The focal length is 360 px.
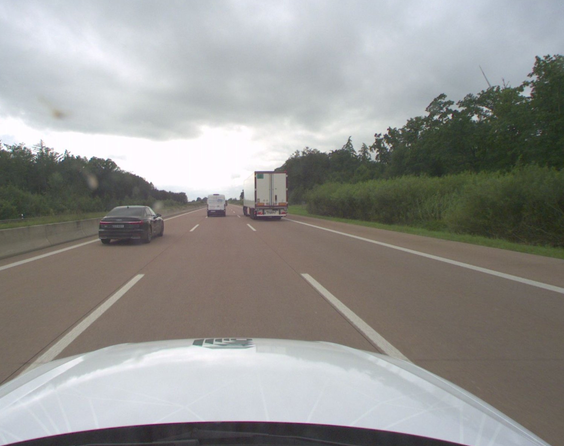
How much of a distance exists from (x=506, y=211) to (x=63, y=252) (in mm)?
18293

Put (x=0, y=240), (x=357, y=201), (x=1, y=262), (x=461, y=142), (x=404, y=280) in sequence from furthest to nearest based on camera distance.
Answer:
(x=461, y=142) → (x=357, y=201) → (x=0, y=240) → (x=1, y=262) → (x=404, y=280)

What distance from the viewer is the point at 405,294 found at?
6.43 metres

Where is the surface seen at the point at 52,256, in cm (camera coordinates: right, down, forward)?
(-688, 100, 991)

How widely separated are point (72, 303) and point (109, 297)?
0.58 metres

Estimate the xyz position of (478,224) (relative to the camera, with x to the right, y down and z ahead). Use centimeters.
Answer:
(915, -3, 1971)

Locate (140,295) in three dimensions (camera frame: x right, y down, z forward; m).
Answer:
(-2.39, 1.20, 5.85)

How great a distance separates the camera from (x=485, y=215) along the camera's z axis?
1950cm

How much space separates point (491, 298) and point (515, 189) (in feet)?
42.8

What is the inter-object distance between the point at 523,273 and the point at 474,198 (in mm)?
11732

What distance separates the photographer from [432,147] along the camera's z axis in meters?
53.4

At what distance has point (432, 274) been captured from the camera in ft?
26.9

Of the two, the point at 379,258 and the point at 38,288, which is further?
the point at 379,258

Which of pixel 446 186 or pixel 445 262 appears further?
pixel 446 186

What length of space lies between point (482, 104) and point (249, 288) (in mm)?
60347

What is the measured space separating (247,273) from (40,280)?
4.24 m

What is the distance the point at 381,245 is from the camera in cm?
1299

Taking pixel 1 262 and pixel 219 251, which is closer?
pixel 1 262

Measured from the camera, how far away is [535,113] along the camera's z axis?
46.4 meters

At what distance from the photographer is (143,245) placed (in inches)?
497

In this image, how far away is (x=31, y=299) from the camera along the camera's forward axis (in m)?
5.32

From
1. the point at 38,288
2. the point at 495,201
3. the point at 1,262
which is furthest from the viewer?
the point at 495,201

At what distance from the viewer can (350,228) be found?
813 inches
